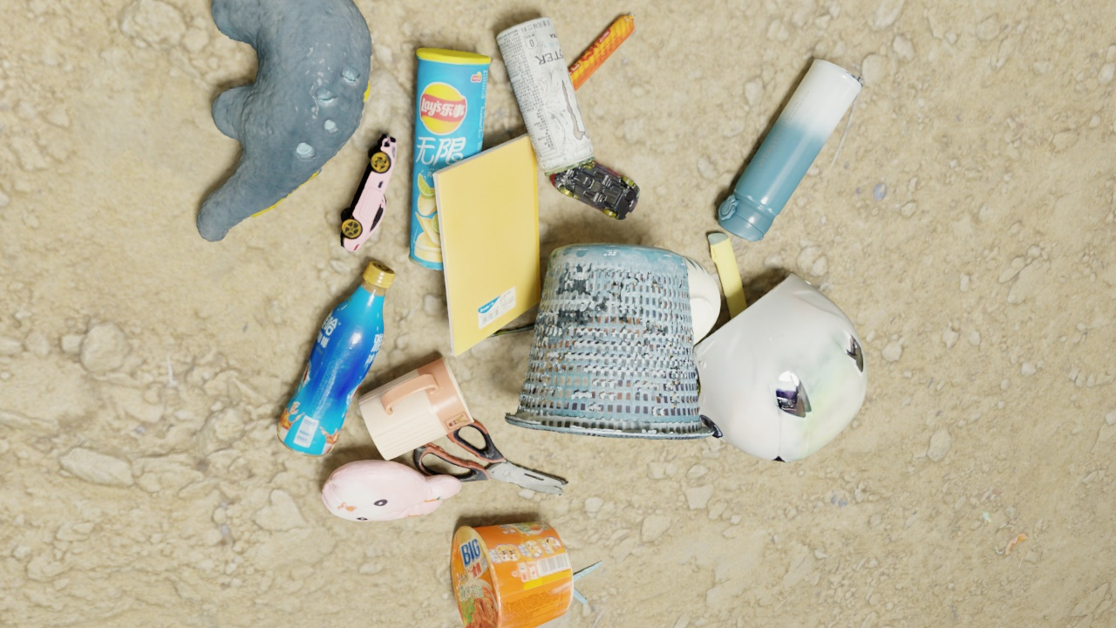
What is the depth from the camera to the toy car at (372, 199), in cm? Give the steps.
Edges: (396, 140), (345, 249)
True size parallel to the image plane ~ 12.0 cm
Size in the image = sqrt((396 - 345)**2 + (249 - 140)**2) = 120 px
Focal length ~ 800 px
Depth = focal length * true size / size in the image = 800 * 12.0 / 120 = 80.0 cm
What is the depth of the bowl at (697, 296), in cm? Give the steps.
Edges: (660, 250), (695, 344)
True size parallel to the image plane ~ 12.2 cm
Size in the image = sqrt((695 - 660)**2 + (344 - 250)**2) = 100 px
Depth = focal length * true size / size in the image = 800 * 12.2 / 100 = 97.6 cm
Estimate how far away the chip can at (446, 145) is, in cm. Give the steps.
Edges: (450, 49), (440, 270)
True size parallel to the image plane ~ 22.2 cm
Size in the image = sqrt((450 - 440)**2 + (270 - 49)**2) = 221 px
Depth = focal length * true size / size in the image = 800 * 22.2 / 221 = 80.4 cm
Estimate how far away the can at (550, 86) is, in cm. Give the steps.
Edges: (522, 22), (570, 168)
True size parallel to the image plane ~ 15.3 cm
Size in the image = sqrt((570 - 522)**2 + (168 - 22)**2) = 154 px
Depth = focal length * true size / size in the image = 800 * 15.3 / 154 = 79.5 cm
